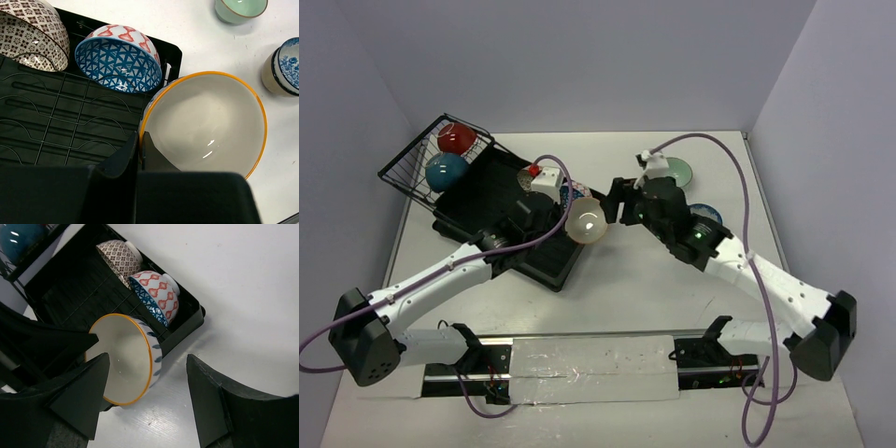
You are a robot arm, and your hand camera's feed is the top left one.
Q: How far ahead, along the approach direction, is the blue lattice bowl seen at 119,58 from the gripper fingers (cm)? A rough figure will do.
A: 17cm
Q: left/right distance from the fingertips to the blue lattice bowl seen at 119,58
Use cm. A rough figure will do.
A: Left: 4cm
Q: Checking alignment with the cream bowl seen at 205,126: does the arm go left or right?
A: Right
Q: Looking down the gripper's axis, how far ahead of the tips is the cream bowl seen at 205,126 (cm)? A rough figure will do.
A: 3cm
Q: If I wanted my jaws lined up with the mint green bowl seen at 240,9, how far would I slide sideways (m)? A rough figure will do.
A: Right: 0.21m
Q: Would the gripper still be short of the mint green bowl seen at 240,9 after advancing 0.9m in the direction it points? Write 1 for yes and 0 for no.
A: 0
